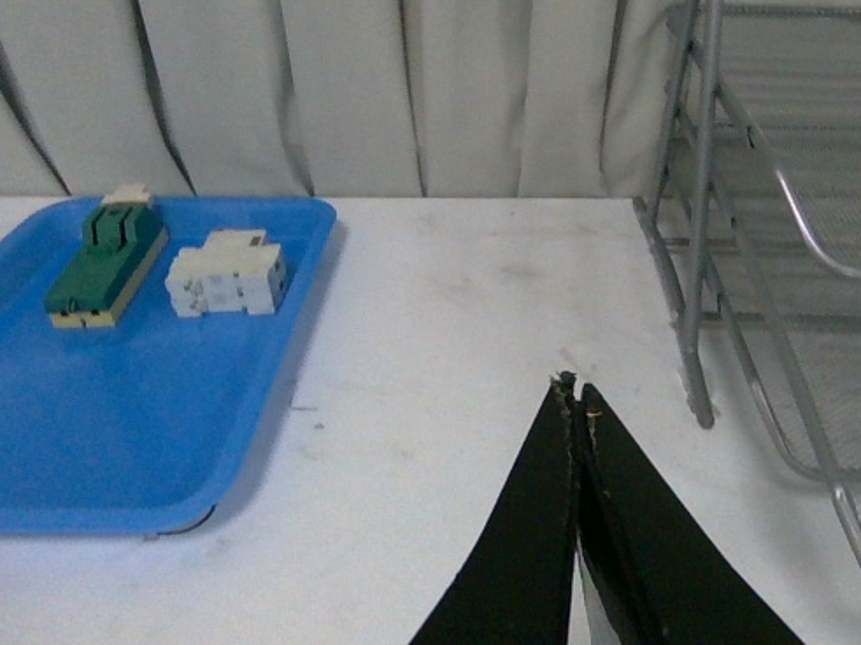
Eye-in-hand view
What's the physical length of the green-and-cream terminal block seen at (x=106, y=263)? Report lengths in meters. Roughly is fine. Answer in JSON.
=> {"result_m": 0.12}
In the real world, how wide is the white block seen at (x=223, y=279)? Report lengths in meters. Roughly is fine. Answer in JSON.
=> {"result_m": 0.08}
I need the width of the green-and-cream terminal block seen at (x=106, y=263). Report lengths in meters. Roughly is fine. Answer in JSON.
=> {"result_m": 0.05}
What's the range from the camera to the bare white table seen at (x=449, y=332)? Report lengths in meters. Roughly is fine. Answer in JSON.
=> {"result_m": 0.52}
